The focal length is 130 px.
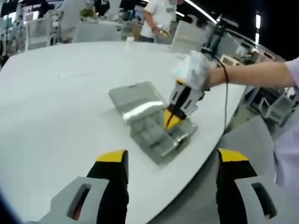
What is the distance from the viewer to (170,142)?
291 millimetres

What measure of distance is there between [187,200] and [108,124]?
29.0 centimetres

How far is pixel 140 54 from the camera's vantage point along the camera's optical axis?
0.916m

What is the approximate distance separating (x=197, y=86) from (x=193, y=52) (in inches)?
2.87

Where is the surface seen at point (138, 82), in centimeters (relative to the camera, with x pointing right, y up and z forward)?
(-5.3, 13.7, 57.3)

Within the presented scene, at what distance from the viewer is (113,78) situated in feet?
1.796

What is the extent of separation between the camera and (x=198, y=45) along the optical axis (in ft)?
4.865

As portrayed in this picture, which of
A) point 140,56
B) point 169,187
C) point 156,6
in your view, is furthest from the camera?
point 156,6

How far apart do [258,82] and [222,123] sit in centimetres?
27.2

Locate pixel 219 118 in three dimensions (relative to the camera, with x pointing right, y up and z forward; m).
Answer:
(0.305, -0.034, 0.497)

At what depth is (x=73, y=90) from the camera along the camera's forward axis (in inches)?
16.39

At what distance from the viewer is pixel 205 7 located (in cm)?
344.3

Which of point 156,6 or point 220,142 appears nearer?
point 220,142

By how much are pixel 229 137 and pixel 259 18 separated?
194.56 inches

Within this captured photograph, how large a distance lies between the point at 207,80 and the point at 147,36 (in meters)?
1.543

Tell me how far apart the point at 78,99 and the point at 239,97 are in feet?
3.234

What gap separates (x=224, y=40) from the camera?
159.12 inches

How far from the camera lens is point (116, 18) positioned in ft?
9.470

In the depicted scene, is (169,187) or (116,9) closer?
(169,187)

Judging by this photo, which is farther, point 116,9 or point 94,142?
point 116,9

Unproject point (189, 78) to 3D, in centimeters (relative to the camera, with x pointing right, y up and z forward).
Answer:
(7.9, 6.6, 23.7)

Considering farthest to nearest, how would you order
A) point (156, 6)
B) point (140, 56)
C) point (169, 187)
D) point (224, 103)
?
point (156, 6)
point (140, 56)
point (224, 103)
point (169, 187)

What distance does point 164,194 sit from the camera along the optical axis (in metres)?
0.237
